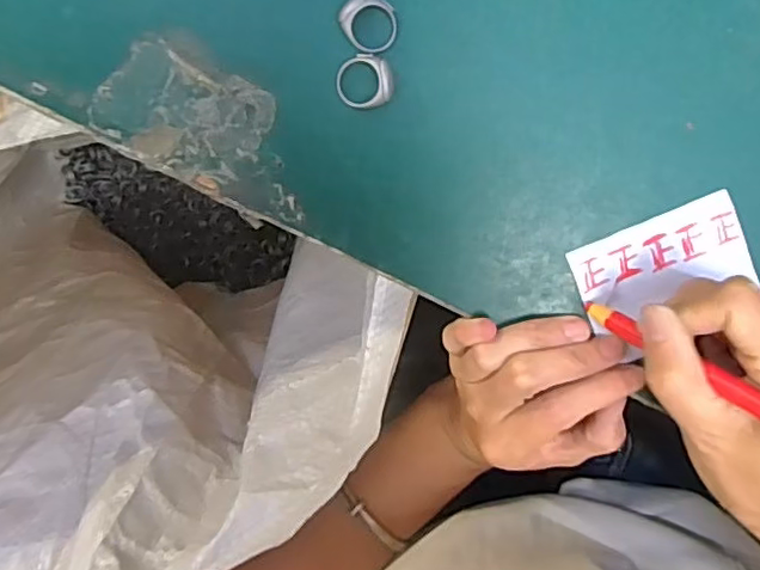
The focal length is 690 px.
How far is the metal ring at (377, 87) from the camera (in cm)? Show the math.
Edge pixels: (334, 83), (394, 83)
Physical size ~ 2.4 cm
Size in the image = 394 - 334 = 60 px
Depth = focal length * physical size / size in the image = 690 * 2.4 / 60 = 27.6 cm
